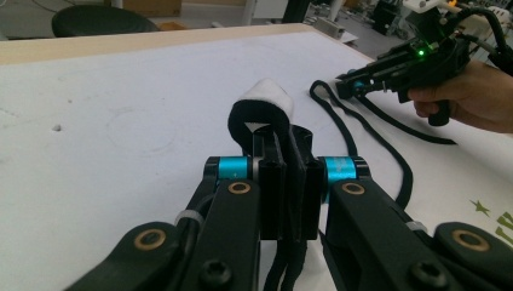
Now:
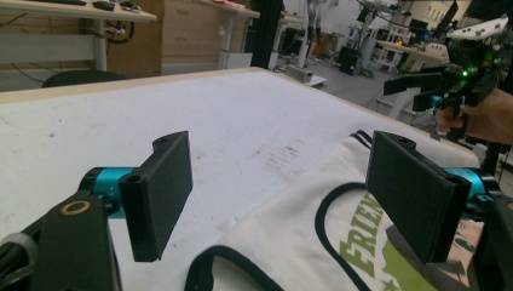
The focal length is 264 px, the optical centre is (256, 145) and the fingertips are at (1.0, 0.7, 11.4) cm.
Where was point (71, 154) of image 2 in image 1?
[87, 167]
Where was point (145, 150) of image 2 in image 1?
[193, 159]
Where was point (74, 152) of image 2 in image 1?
[91, 162]
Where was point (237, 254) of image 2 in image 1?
out of view
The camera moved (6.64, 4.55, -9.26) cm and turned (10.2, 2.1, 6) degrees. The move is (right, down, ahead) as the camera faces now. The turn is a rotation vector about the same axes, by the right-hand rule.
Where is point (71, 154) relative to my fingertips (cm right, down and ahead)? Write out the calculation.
In image 1: (87, 167)
Lens distortion: small
With the camera's turn undone = (87, 167) rotated by (-10.2, -2.1, -6) degrees = (72, 236)
Parallax in y = 236 - 154 = 82 px
Pixels from centre = 236 - 145 = 91 px
Depth = (focal length · move down - pixels from centre · move ahead) / parallax = (264 · 4.55 - 91 · (-9.26)) / 82 = (1201.2 - (-842.66)) / 82 = 2043.86 / 82 = 24.9 cm
Right of the camera ≈ -17.6 cm
Down from the camera ≈ 0.9 cm
From the fingertips = (right, down, depth) - fingertips = (-17.6, 0.9, 24.9) - (1.0, 0.7, 11.4) = (-18.6, 0.2, 13.5) cm
Would closing now pinch that exact spot? no
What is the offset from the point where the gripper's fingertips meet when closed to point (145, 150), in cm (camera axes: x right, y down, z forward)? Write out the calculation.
In image 1: (193, 159)
Lens distortion: small
With the camera's turn undone = (193, 159) rotated by (-10.2, -2.1, -6) degrees = (185, 215)
Parallax in y = 215 - 150 = 65 px
Pixels from centre = 215 - 145 = 70 px
Depth = (focal length · move down - pixels from centre · move ahead) / parallax = (264 · 4.55 - 70 · (-9.26)) / 65 = (1201.2 - (-648.2)) / 65 = 1849.4 / 65 = 28.5 cm
Right of the camera = (x - centre x) · depth / focal length = (145 - 256) · 28.5 / 264 = -12.0 cm
Down from the camera = (y - centre y) · depth / focal length = (150 - 145) · 28.5 / 264 = 0.5 cm
From the fingertips = (right, down, depth) - fingertips = (-12.0, 0.5, 28.5) - (1.0, 0.7, 11.4) = (-13.0, -0.2, 17.1) cm
Would closing now pinch that exact spot? no
